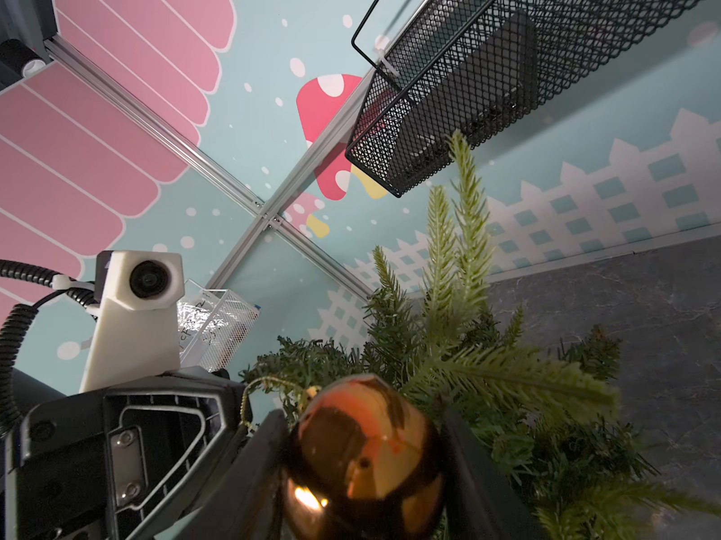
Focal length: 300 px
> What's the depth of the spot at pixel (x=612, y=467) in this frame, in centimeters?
17 cm
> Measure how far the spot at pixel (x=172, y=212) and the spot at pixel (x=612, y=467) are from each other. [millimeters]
848 mm
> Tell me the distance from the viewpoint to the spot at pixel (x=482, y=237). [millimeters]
134 mm
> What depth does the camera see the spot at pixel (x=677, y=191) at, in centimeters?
39 cm
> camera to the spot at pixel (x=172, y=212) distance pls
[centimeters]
73 cm
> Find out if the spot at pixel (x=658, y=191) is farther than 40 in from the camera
no
